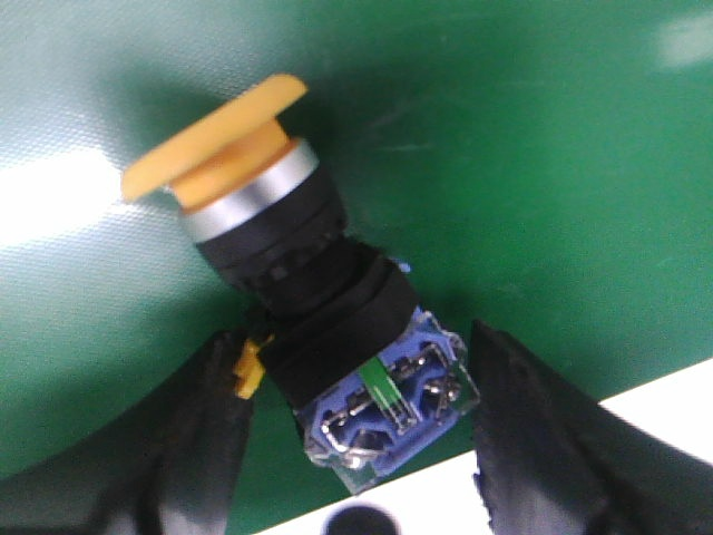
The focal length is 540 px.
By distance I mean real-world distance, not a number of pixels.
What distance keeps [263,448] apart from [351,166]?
0.072 metres

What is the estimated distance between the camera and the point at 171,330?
4.94 inches

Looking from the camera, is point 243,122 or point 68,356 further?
point 68,356

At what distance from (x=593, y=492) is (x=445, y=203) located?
0.211 ft

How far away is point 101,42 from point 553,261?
104mm

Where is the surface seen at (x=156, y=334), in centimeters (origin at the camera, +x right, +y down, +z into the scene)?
(-4.6, 2.1, 12.5)

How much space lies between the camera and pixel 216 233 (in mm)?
91

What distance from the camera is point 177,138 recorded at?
0.086 m

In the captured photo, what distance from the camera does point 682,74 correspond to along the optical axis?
0.124 metres

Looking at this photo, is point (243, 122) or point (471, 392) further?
point (471, 392)

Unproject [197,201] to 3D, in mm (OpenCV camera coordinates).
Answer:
(-27, -7, 91)

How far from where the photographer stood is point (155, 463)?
0.071m

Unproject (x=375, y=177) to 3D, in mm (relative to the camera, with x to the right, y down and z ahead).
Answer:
(4, -14, 115)

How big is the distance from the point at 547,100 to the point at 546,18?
0.66 inches

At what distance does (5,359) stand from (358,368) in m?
0.080

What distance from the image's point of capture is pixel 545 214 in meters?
0.123

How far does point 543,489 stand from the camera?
0.084 metres

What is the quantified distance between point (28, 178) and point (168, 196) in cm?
2.7

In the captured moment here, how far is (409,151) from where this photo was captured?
0.115m

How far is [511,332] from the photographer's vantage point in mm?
129
